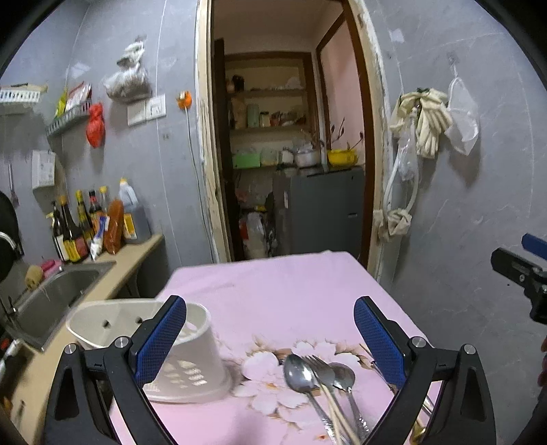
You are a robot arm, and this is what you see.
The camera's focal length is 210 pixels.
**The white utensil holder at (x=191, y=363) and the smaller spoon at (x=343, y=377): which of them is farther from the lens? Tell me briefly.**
The smaller spoon is further away.

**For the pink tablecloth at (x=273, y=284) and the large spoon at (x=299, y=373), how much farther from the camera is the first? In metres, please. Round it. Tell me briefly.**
0.21 m.

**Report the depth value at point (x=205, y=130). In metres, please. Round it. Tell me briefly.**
The camera is 0.67 m from point (x=205, y=130).

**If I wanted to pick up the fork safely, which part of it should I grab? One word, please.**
Handle

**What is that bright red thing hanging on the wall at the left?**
It looks like a small red plastic bag.

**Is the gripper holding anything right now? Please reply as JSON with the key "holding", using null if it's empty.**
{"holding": null}

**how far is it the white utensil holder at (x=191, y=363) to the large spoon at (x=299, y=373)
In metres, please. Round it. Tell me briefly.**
Close to 0.13 m.

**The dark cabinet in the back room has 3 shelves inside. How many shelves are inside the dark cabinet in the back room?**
3 shelves

